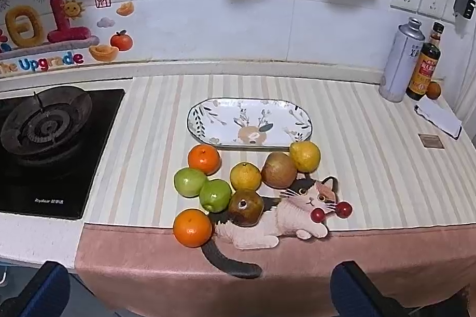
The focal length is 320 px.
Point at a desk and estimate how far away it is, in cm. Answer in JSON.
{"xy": [378, 150], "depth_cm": 65.9}
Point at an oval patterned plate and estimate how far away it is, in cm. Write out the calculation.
Position in the image: (250, 123)
Endpoints: (185, 122), (312, 123)
Size in the image = √((312 − 185)² + (123 − 122)²) = 127 px
Actual size ≈ 28.8 cm
Depth = focal length × actual size ÷ size in the image = 320 × 28.8 ÷ 127 = 72.6 cm
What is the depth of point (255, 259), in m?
0.515
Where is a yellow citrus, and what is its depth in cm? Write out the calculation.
Position in the image: (245, 176)
Endpoints: (229, 176), (261, 176)
Size in the image = 261 − 229 = 32 px
Actual size ≈ 5.9 cm
Depth = focal length × actual size ÷ size in the image = 320 × 5.9 ÷ 32 = 59.0 cm
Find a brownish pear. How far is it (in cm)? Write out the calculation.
Position in the image: (278, 169)
Endpoints: (271, 187), (288, 155)
Size in the image = √((288 − 271)² + (187 − 155)²) = 36 px
Actual size ≈ 6.8 cm
Depth = focal length × actual size ÷ size in the image = 320 × 6.8 ÷ 36 = 60.4 cm
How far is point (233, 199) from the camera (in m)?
0.531
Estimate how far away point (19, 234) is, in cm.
55.8
